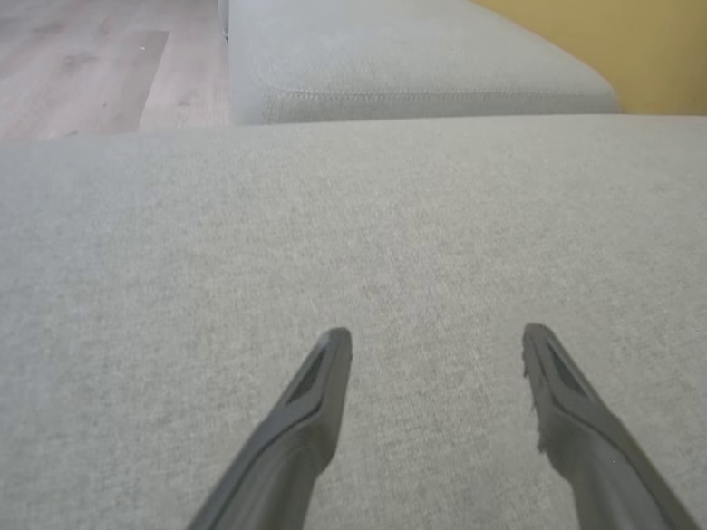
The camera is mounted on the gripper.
The 3D distance between the spot at (292, 331) and the yellow backrest at (670, 18) comes to 74.4 cm.
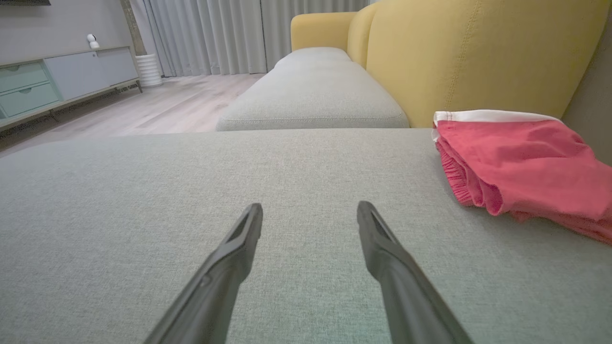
The 3D distance between the garment at (521, 157) and the spot at (230, 155) comes to 34.2 cm.
